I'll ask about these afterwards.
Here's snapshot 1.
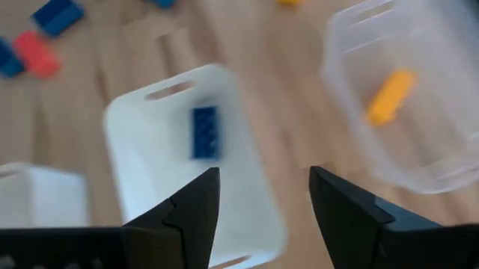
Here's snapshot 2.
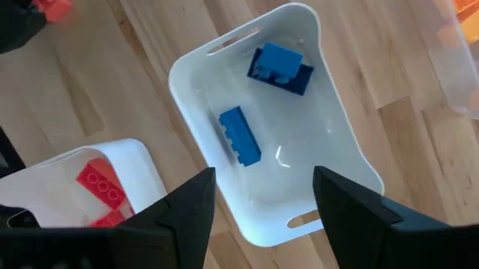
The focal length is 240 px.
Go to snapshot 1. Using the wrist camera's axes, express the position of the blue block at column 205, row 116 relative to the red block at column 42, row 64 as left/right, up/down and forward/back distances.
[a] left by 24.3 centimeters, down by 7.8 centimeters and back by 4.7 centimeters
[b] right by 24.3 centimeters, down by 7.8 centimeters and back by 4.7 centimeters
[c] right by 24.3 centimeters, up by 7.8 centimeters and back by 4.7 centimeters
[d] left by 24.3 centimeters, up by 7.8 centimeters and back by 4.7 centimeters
[b] right by 24.3 centimeters, down by 7.8 centimeters and back by 4.7 centimeters
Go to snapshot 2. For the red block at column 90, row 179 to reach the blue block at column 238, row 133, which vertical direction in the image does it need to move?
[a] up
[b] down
[a] up
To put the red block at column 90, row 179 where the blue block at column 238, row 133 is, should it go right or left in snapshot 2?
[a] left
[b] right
[b] right
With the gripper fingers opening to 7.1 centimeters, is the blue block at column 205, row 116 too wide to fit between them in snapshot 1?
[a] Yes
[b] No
[b] No
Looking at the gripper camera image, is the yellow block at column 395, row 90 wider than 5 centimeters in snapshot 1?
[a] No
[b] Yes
[a] No
